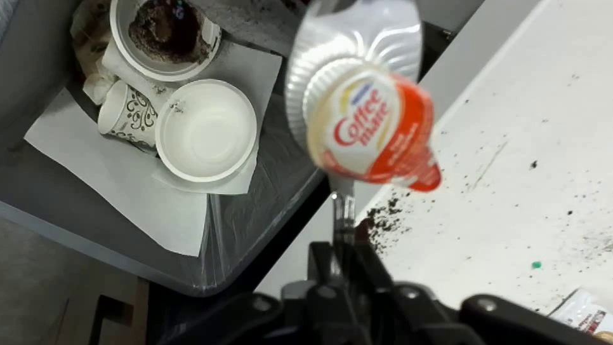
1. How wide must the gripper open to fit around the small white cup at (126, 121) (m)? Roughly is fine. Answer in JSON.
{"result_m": 0.09}
